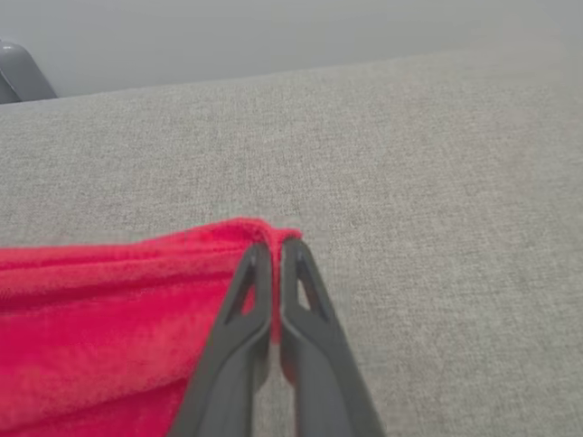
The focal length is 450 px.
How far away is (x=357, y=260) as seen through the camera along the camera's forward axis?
0.602 ft

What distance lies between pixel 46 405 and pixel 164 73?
47.4 centimetres

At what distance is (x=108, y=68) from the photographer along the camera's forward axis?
0.53 meters

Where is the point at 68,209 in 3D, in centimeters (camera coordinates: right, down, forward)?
(-10.2, -0.4, 20.0)

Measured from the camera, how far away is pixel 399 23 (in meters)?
0.50

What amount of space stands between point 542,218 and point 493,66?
110 millimetres

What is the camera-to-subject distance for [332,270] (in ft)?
0.59

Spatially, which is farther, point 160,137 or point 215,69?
point 215,69

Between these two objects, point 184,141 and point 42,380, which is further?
point 184,141

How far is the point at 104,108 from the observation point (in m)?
0.24

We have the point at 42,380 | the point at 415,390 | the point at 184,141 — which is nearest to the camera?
the point at 42,380

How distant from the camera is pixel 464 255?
185 millimetres

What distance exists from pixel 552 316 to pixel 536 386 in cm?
2.8

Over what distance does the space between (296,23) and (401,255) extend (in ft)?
1.26

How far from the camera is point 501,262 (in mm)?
183

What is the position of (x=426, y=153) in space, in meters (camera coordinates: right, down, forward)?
(0.065, -0.031, 0.217)

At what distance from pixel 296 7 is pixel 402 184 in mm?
343

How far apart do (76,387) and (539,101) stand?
25.1cm

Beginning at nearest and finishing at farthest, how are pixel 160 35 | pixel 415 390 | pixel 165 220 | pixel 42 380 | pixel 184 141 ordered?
pixel 42 380 → pixel 415 390 → pixel 165 220 → pixel 184 141 → pixel 160 35

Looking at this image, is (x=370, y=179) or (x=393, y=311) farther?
(x=370, y=179)

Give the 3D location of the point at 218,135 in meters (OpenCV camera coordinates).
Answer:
(-0.038, -0.042, 0.227)

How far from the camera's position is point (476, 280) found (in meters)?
0.18

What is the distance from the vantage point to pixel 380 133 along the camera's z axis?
224 millimetres
